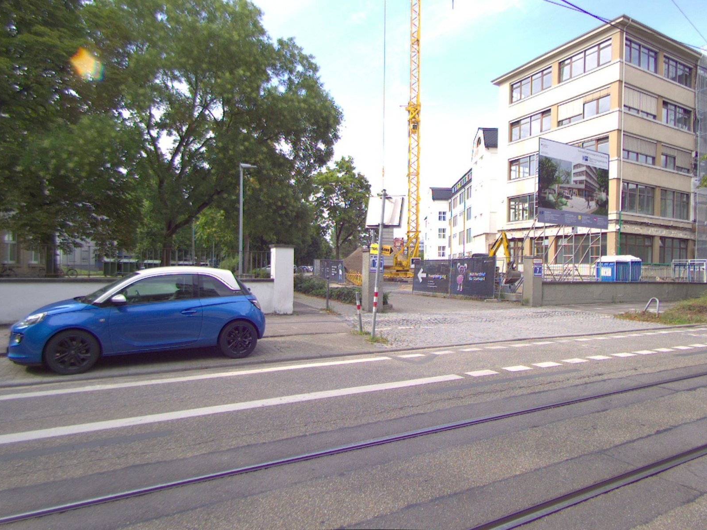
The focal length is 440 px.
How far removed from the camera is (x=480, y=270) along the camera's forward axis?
2000 cm

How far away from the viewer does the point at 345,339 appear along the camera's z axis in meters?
8.88

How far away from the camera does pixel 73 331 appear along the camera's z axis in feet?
20.9

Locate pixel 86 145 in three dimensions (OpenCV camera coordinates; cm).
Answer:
(-894, -387, 1511)

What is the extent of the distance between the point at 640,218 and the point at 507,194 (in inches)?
495

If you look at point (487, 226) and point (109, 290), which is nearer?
point (109, 290)

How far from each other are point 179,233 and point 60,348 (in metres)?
48.9

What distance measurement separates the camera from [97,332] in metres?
6.45

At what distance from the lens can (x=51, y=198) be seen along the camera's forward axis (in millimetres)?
17257

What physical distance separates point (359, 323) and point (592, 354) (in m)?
4.82

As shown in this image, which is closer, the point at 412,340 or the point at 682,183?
the point at 412,340

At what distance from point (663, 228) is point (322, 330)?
40.3m

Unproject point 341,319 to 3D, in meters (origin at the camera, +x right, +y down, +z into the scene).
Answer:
(-0.30, 1.39, 11.54)

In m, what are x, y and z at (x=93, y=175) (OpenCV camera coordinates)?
(-9.55, -3.18, 16.54)

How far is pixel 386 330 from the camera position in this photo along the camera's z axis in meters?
10.2

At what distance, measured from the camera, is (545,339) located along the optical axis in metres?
9.33

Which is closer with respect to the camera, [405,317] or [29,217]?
[405,317]

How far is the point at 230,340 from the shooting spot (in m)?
7.46

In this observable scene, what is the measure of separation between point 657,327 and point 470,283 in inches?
369

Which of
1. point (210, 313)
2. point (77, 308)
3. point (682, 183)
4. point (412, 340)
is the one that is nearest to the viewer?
point (77, 308)

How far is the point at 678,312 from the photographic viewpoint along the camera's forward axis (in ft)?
48.6

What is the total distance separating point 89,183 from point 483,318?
46.0 ft

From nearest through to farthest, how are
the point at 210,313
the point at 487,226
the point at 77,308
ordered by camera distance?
the point at 77,308 < the point at 210,313 < the point at 487,226
